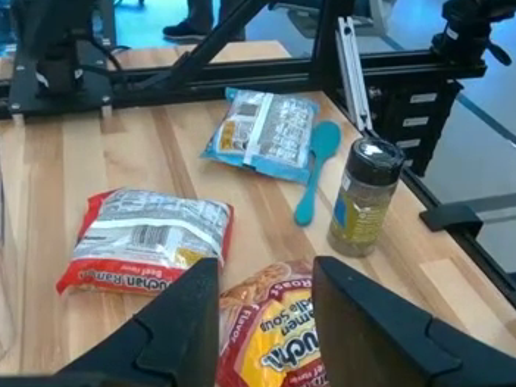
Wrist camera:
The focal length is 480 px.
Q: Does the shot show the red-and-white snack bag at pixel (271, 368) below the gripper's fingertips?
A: Yes.
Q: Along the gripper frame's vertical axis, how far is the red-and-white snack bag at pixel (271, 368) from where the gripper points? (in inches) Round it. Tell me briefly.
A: It's 6 in down.
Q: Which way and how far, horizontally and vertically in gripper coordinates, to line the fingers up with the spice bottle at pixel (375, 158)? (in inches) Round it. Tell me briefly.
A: Move 4 in right and 2 in down.
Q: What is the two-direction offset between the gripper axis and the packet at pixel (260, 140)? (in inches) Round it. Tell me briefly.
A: It's 1 in right and 3 in down.
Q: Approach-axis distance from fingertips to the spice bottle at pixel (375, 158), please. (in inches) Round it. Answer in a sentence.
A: The approach-axis offset between the TCP and the spice bottle at pixel (375, 158) is 11 in.
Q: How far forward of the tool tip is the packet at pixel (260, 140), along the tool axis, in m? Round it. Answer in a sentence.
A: The remaining forward travel before the fingers are even with the packet at pixel (260, 140) is 0.41 m.
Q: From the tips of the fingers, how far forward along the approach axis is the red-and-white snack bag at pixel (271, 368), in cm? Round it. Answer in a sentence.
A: Measured along the approach axis, the fingertips are short of the red-and-white snack bag at pixel (271, 368) by 15 cm.
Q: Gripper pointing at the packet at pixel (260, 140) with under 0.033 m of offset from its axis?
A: no
